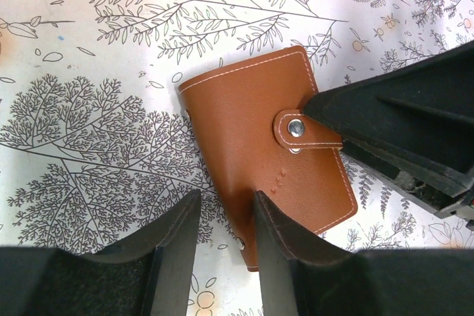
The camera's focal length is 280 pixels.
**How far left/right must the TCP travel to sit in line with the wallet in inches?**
right by 0.9 inches

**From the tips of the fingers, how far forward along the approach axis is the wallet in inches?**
approx. 0.8 inches

